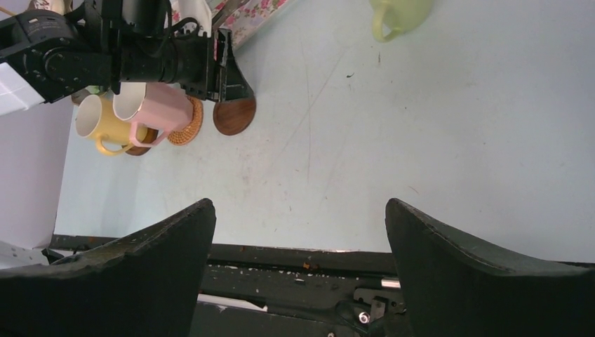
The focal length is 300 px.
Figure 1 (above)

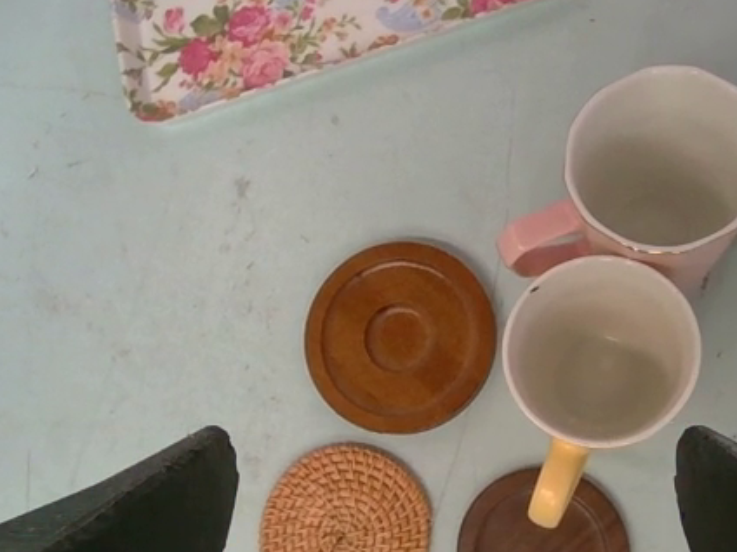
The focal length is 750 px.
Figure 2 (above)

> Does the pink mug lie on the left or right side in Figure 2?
right
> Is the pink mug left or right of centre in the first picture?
left
